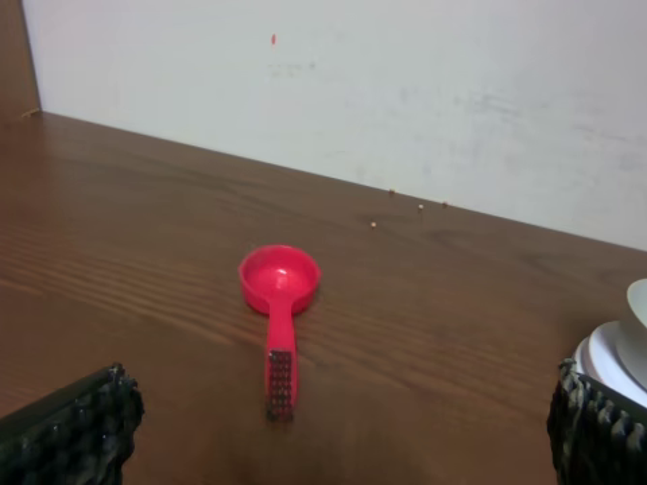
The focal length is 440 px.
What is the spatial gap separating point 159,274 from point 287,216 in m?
0.17

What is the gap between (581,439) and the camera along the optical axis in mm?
84

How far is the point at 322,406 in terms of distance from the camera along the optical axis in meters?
0.29

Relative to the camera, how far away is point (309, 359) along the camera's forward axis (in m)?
0.33

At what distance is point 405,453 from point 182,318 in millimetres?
192

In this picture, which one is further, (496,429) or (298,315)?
(298,315)

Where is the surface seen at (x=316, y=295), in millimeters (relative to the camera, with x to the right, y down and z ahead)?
(-6, 48, 395)

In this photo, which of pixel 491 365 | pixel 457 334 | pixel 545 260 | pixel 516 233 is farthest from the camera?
pixel 516 233

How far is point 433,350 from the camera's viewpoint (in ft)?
1.16

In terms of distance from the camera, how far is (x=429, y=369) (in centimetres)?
33.5

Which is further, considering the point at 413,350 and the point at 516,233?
the point at 516,233

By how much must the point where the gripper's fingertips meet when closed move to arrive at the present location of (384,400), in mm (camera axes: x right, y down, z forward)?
(38, 77, 209)

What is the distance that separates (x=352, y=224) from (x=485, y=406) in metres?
0.26

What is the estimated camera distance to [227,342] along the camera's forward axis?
0.33 metres

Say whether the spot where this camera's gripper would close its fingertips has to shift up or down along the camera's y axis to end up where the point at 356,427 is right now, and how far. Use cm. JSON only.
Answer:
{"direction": "down", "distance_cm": 8.7}

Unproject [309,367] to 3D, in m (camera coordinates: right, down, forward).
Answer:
(-0.010, 0.091, 0.322)

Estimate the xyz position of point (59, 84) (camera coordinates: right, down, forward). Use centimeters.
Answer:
(-38.2, -23.0, 65.4)

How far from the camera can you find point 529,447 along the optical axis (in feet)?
0.94

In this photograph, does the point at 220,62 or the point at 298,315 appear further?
the point at 220,62

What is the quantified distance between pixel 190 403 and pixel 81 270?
0.17 metres

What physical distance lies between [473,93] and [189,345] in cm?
43.7

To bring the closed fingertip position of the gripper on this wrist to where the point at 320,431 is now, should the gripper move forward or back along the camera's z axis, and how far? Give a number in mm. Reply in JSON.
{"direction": "forward", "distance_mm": 182}

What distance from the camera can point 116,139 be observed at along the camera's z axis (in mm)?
631

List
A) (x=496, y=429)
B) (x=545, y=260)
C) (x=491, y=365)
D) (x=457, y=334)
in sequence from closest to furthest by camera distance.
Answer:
(x=496, y=429), (x=491, y=365), (x=457, y=334), (x=545, y=260)

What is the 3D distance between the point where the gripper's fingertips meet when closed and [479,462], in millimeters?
227

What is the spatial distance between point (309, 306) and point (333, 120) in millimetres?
302

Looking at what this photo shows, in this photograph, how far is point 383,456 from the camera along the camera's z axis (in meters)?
0.27
